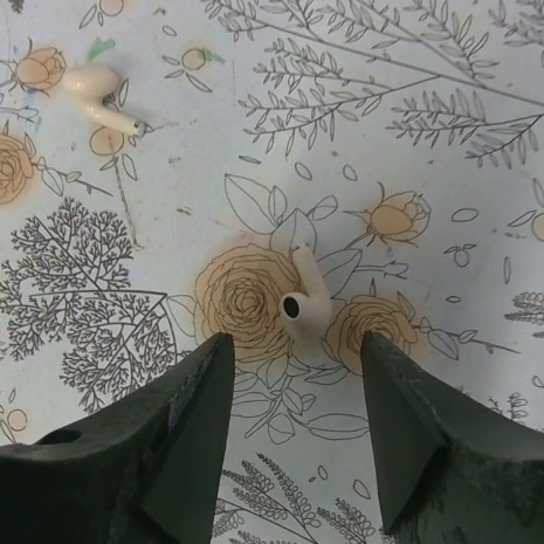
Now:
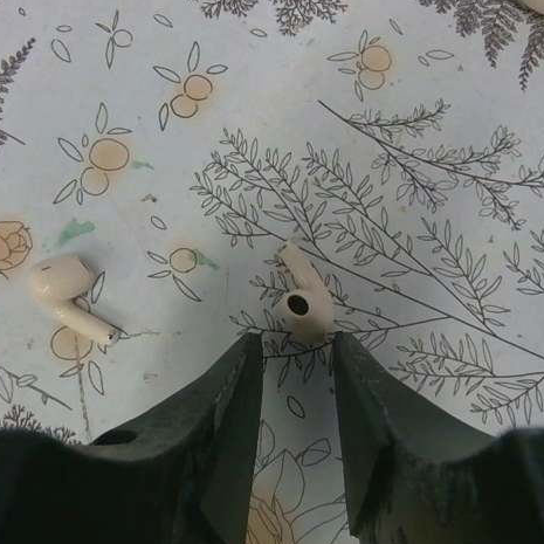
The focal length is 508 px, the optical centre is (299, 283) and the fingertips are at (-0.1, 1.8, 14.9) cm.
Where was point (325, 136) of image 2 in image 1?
out of view
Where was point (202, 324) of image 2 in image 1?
[215, 111]
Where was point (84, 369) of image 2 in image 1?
[119, 161]
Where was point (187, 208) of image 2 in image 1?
[193, 14]
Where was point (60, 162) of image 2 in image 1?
out of view
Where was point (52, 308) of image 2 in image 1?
[87, 109]
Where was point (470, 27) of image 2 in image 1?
out of view
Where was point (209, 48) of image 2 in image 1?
out of view
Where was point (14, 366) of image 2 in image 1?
[62, 166]
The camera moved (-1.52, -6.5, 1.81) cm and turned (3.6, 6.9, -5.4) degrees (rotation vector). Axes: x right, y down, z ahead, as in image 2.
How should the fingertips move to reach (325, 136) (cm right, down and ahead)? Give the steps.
Match in image 1: out of view, so can't triangulate
Estimated depth ~ 16.7 cm
Right of the camera = (x - centre x) * depth / focal length = (325 - 299) * 16.7 / 508 = 0.9 cm
Down from the camera = (y - centre y) * depth / focal length = (136 - 283) * 16.7 / 508 = -4.8 cm
Offset = (right, down, depth) - fingertips = (0.9, -4.8, 16.7) - (-0.1, 1.8, 14.9) = (1.0, -6.6, 1.8) cm
Would the fingertips close on that exact spot? no
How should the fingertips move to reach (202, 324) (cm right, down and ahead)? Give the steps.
Match in image 1: (215, 111)
Lens distortion: small
Corrected for the turn = (215, 111) rotated by (-3.6, -6.9, 5.4) degrees = (168, 132)
Shift in y = 132 - 324 = -192 px
Pixels from centre = 132 - 283 = -151 px
Depth = (focal length * move down - pixels from centre * move ahead) / shift = (508 * (-6.5) - (-151) * 1.81) / (-192) = (-3302 - (-273.31)) / (-192) = -3028.69 / (-192) = 15.8 cm
Right of the camera = (x - centre x) * depth / focal length = (202 - 299) * 15.8 / 508 = -3.0 cm
Down from the camera = (y - centre y) * depth / focal length = (324 - 283) * 15.8 / 508 = 1.3 cm
Offset = (right, down, depth) - fingertips = (-3.0, 1.3, 15.8) - (-0.1, 1.8, 14.9) = (-2.9, -0.5, 0.9) cm
Would the fingertips close on that exact spot? maybe
